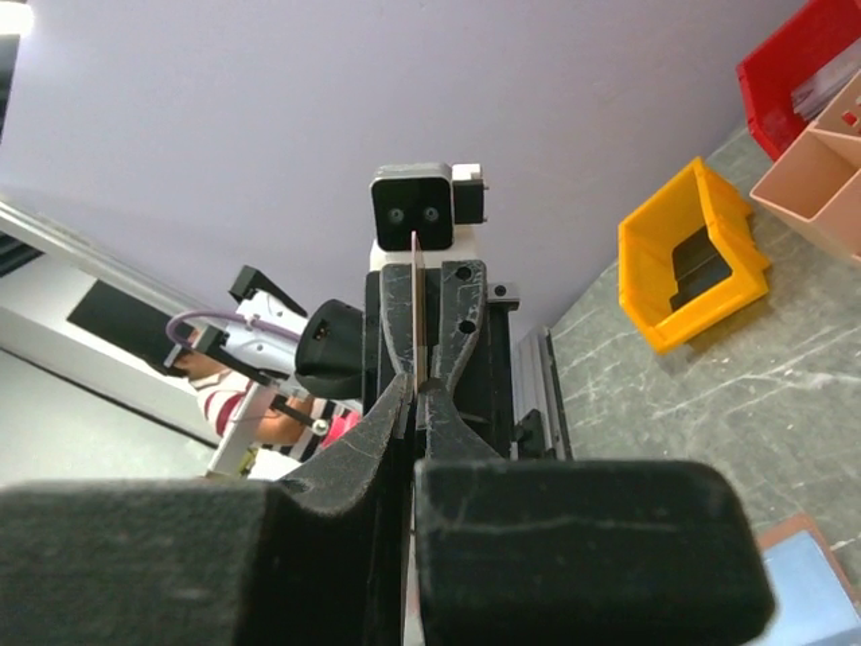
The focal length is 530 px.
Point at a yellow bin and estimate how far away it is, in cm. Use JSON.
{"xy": [706, 216], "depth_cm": 49.5}
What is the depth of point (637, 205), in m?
0.770
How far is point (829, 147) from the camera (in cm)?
41.3
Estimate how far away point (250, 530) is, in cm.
3.1
